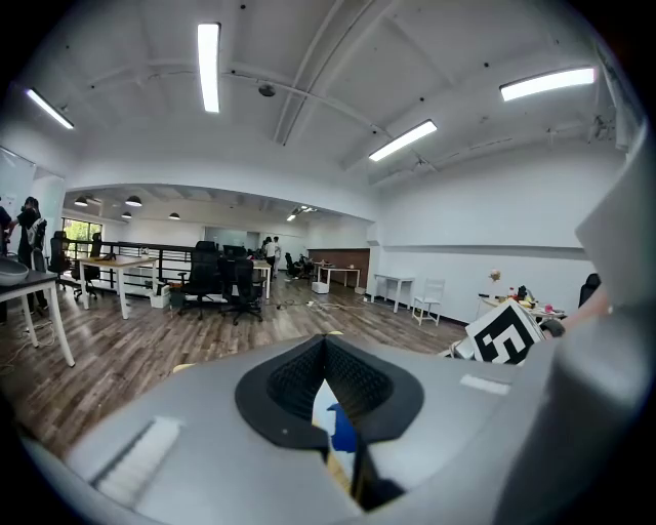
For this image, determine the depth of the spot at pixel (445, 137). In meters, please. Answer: 1.87 m
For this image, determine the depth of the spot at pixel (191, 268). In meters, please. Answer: 2.14 m
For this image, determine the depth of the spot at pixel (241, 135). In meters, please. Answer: 2.47 m
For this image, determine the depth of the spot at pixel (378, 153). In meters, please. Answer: 2.21 m
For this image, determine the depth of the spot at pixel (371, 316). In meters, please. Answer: 2.82 m
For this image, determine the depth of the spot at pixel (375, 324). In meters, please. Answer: 2.43 m
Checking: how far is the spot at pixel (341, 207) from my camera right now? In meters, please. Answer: 3.63 m
